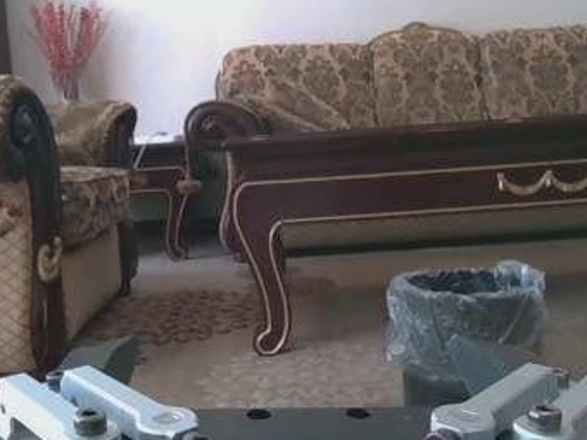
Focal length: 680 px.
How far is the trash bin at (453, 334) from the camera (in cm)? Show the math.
Real size ~ 22.5 cm
Edges: (387, 342), (544, 324)
Apparent size = sqrt((544 - 387)**2 + (342 - 324)**2) = 158 px
Depth = focal length * real size / apparent size = 680 * 22.5 / 158 = 96.8 cm
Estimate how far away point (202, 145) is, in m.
2.699
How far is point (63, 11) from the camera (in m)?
3.340
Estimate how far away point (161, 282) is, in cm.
244.5
